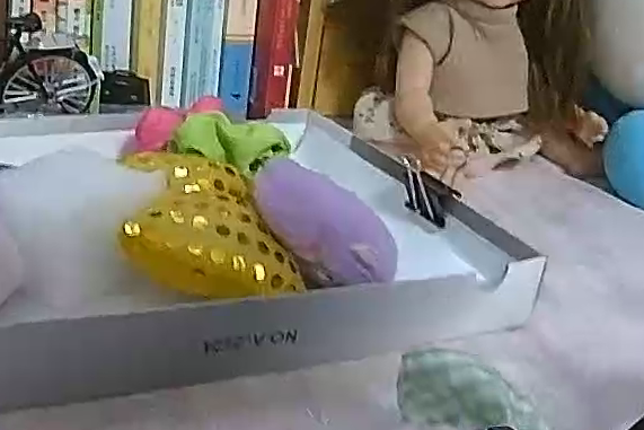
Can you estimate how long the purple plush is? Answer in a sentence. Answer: The length of the purple plush is about 6.4 centimeters.
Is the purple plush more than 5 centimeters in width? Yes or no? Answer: no
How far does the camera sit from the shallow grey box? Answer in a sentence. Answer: Measured from the camera, the shallow grey box is 34.2 centimeters away.
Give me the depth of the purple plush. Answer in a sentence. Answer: From the lens, the purple plush is about 33.9 centimeters away.
